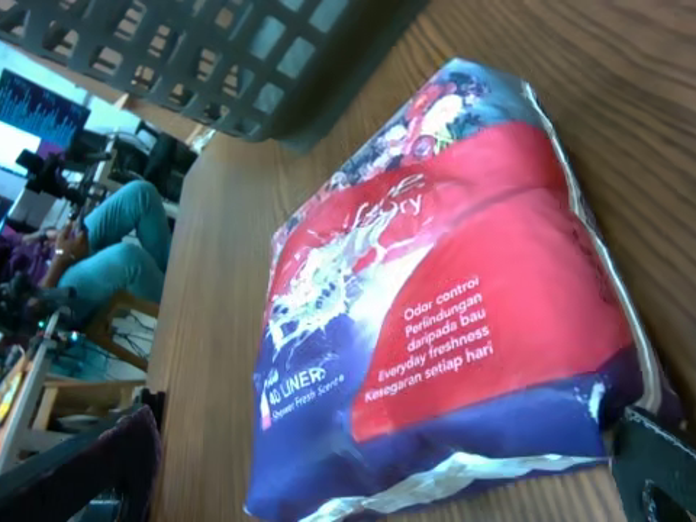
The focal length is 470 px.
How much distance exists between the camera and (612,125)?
16.1 centimetres

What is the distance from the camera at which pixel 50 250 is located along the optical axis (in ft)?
7.172

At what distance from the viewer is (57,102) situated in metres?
3.118

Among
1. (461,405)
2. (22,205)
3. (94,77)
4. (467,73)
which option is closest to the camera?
(461,405)

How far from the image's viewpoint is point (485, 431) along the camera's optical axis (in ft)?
0.308

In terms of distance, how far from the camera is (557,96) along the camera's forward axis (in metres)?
0.187

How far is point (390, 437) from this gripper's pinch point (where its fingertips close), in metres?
0.017

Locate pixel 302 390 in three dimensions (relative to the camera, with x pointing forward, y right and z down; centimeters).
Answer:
(13.8, -1.3, 3.8)

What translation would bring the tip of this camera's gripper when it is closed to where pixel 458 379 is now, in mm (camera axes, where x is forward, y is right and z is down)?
(3, 17, -9)

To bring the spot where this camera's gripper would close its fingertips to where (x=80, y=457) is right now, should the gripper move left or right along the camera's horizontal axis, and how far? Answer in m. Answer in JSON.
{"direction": "left", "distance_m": 0.048}

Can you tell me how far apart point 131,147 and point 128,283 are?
5.979 ft

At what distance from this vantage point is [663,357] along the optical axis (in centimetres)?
12.1

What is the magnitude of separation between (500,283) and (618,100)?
112 millimetres

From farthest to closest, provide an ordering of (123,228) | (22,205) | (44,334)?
(22,205) > (123,228) > (44,334)

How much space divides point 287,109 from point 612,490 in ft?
0.980

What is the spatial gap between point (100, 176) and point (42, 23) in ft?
9.580

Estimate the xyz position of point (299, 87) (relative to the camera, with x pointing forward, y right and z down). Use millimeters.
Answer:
(325, -33, -119)

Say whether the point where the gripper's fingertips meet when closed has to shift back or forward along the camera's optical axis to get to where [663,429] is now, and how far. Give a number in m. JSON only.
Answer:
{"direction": "back", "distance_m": 0.019}

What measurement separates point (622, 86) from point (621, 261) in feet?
0.230

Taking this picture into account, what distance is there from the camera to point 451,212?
11.6 cm

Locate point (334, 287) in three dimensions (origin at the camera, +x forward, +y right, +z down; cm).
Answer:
(14.1, -0.4, 0.8)

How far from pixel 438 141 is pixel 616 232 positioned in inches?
2.63

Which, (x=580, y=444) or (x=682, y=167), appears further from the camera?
(x=682, y=167)

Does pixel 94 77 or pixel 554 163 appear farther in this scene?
pixel 94 77

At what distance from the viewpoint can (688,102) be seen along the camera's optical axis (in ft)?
0.465

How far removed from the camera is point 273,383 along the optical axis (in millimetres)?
151
